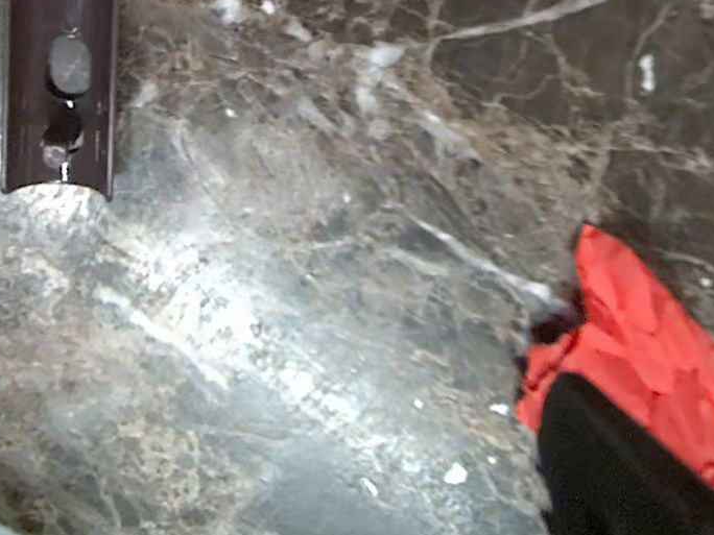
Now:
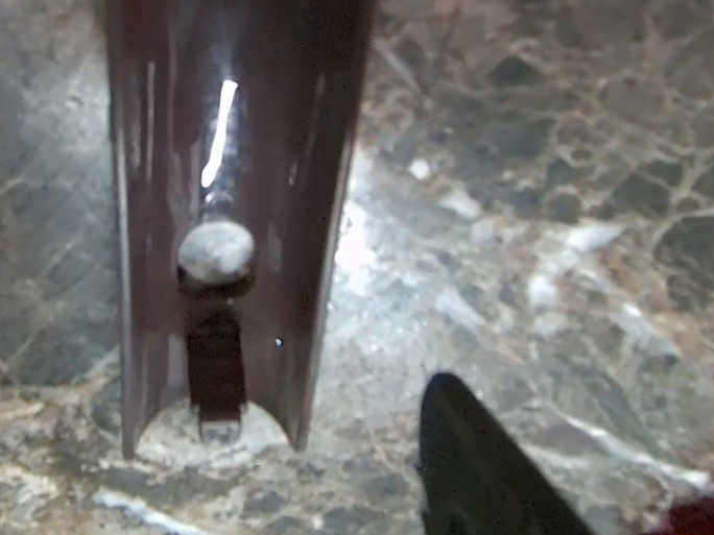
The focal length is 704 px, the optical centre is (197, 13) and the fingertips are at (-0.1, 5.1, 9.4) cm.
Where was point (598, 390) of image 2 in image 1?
[432, 193]
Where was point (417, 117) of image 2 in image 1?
out of view
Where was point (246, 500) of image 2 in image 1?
[201, 301]
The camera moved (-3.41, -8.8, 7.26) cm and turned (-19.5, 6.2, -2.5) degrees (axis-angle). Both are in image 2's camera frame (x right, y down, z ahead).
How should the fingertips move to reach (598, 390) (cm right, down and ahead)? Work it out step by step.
In image 1: (432, 193)
Lens distortion: small
With the camera's turn undone = (432, 193) rotated by (19.5, -6.2, 2.5) degrees = (342, -44)
Disparity in y = -44 - 390 = -434 px
Pixels from centre = -44 - 13 = -57 px
Depth = (focal length · move down - pixels from centre · move ahead) / disparity = (704 · (-8.8) - (-57) · 7.26) / (-434) = (-6195.2 - (-413.82)) / (-434) = -5781.38 / (-434) = 13.3 cm
Right of the camera ≈ 7.6 cm
Down from the camera ≈ 6.7 cm
Offset = (right, down, depth) - fingertips = (7.6, 6.7, 13.3) - (-0.1, 5.1, 9.4) = (7.7, 1.6, 3.9) cm
Would the fingertips close on that exact spot? no
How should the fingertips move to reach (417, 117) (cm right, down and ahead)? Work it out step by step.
In image 1: out of view, so can't triangulate
Depth by eye ≈ 10.4 cm
Right of the camera = (x - centre x) · depth / focal length = (417 - 197) · 10.4 / 704 = 3.2 cm
Down from the camera = (y - centre y) · depth / focal length = (117 - 13) · 10.4 / 704 = 1.5 cm
Offset = (right, down, depth) - fingertips = (3.2, 1.5, 10.4) - (-0.1, 5.1, 9.4) = (3.3, -3.6, 1.0) cm
Would the fingertips close on that exact spot? no
